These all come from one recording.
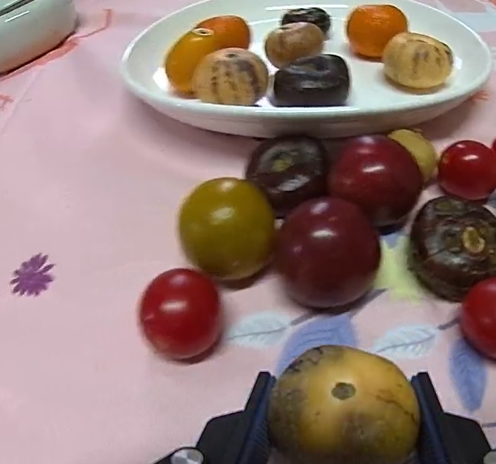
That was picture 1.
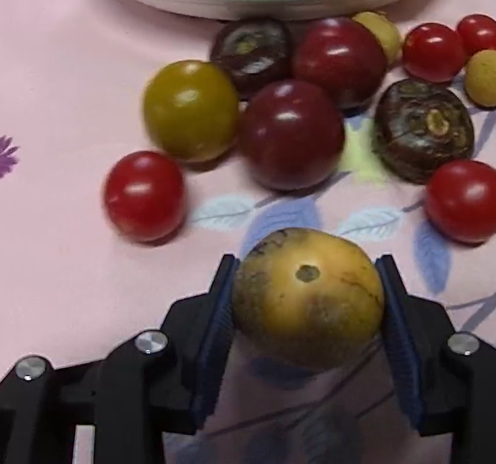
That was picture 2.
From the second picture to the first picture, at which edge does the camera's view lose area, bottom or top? bottom
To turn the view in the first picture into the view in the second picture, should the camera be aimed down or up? down
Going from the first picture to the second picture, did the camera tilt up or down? down
